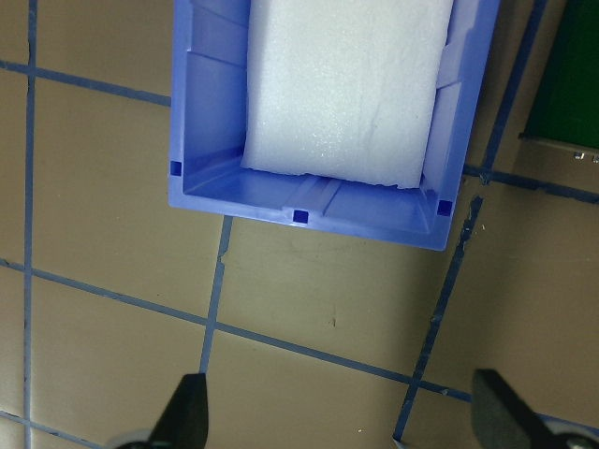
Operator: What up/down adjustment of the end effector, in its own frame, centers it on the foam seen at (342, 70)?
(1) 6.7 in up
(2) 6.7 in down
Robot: 1
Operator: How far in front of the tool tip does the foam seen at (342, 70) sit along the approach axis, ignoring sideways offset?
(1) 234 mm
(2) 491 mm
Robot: 1
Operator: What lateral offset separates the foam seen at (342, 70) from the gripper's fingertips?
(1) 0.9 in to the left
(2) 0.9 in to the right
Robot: 2
